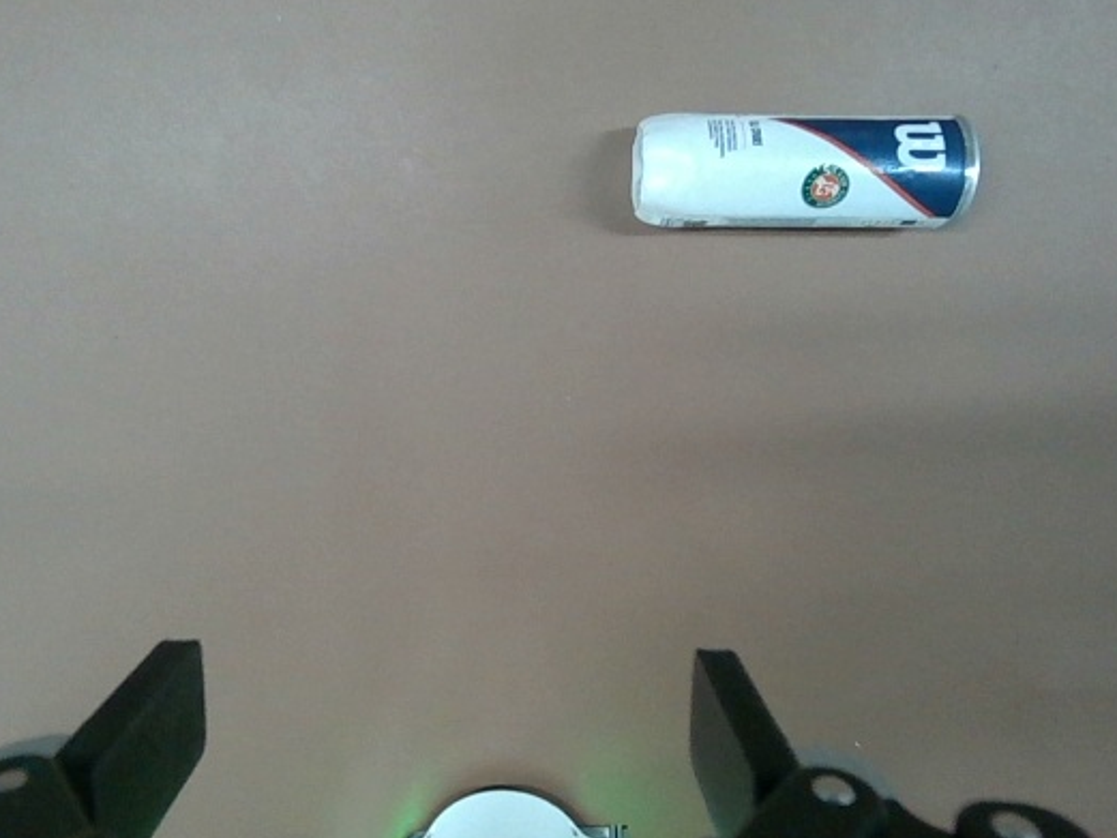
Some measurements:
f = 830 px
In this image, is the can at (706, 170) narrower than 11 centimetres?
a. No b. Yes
b
